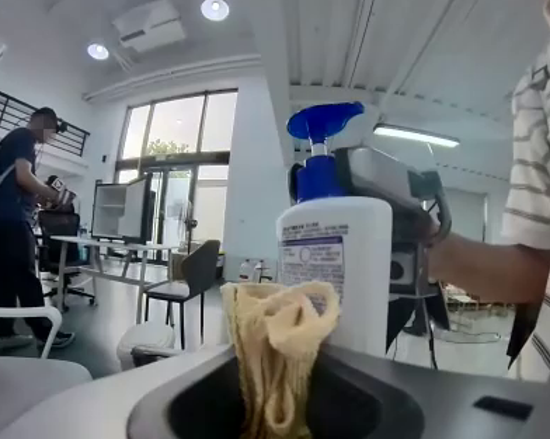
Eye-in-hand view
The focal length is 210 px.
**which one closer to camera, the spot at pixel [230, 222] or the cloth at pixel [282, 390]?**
cloth at pixel [282, 390]

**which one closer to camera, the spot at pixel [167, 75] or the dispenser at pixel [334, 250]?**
dispenser at pixel [334, 250]

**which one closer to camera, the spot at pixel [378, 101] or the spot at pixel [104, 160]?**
spot at pixel [378, 101]

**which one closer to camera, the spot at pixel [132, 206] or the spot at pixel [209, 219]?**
spot at pixel [132, 206]

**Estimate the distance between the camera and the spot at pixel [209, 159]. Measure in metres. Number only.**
4.59

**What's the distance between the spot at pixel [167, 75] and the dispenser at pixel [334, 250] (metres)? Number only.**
5.86

